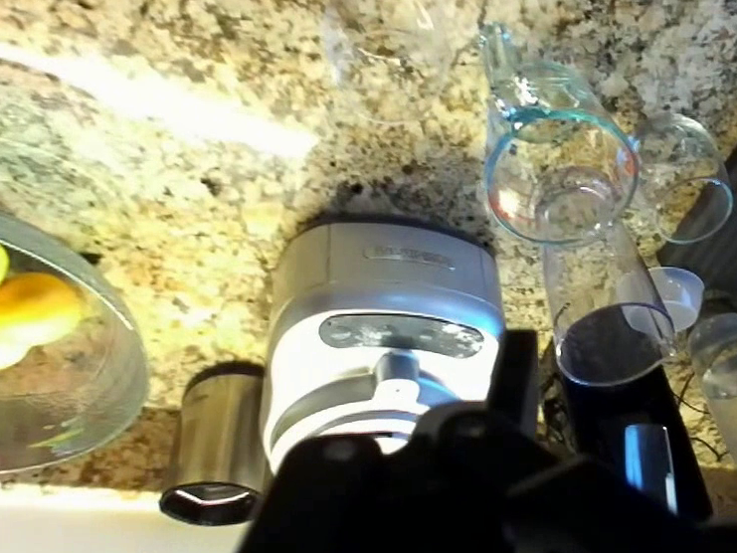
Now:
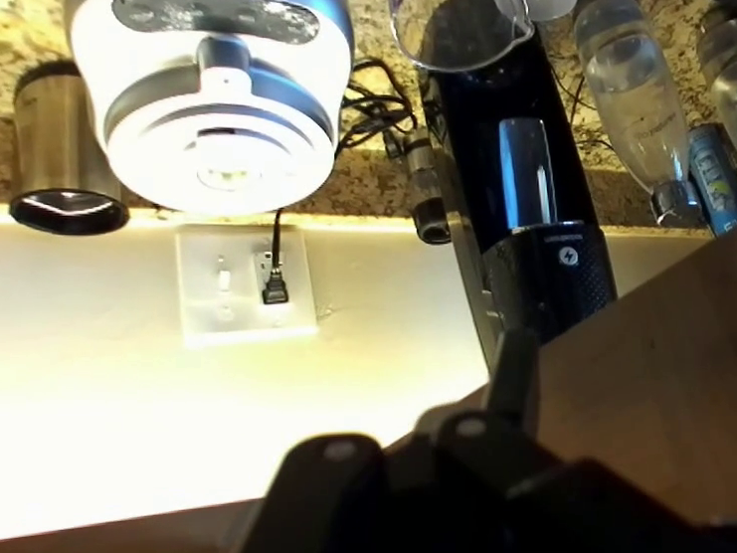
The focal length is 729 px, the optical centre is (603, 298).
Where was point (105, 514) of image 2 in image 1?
out of view
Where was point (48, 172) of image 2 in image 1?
[203, 465]
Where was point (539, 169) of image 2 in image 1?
[667, 477]
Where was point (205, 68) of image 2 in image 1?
[382, 379]
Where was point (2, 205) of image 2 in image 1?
[150, 493]
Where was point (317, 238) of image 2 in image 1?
hidden
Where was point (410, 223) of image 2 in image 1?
hidden
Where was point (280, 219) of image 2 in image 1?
hidden
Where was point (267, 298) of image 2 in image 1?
out of view
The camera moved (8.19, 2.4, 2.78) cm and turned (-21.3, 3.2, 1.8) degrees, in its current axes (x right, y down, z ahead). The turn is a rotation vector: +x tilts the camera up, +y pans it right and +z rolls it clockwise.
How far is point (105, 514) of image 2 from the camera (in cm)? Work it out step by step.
Match in image 1: out of view, so can't triangulate
Depth ≈ 64.1 cm
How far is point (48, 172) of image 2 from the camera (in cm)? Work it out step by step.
Match in image 1: (203, 465)
Lens distortion: small
Without the rotation = (203, 465) rotated by (21.3, -3.2, -1.8) degrees = (157, 205)
Parallax in x = 157 - 48 = 109 px
Pixels from centre = 157 - 603 = -446 px
Depth = (focal length · move right - pixels from centre · move ahead) / parallax = (729 · 8.19 - (-446) · 2.78) / 109 = (5970.51 - (-1239.88)) / 109 = 7210.39 / 109 = 66.2 cm
